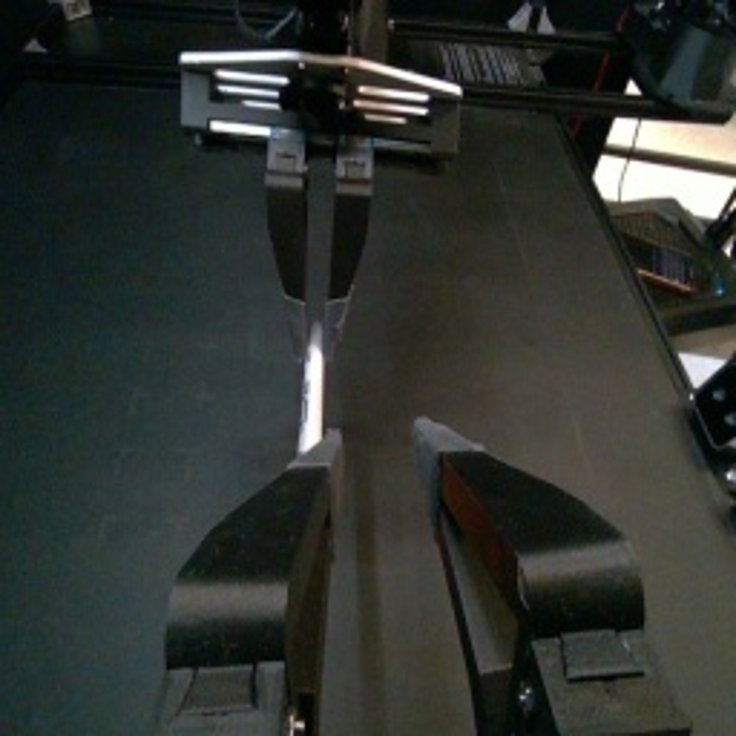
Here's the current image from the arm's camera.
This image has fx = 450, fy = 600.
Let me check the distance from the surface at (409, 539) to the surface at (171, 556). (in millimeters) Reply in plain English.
~165 millimetres

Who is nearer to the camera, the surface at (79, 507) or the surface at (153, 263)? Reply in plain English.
Going with the surface at (79, 507).

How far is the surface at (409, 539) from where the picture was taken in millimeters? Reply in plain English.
Looks like 324 millimetres.

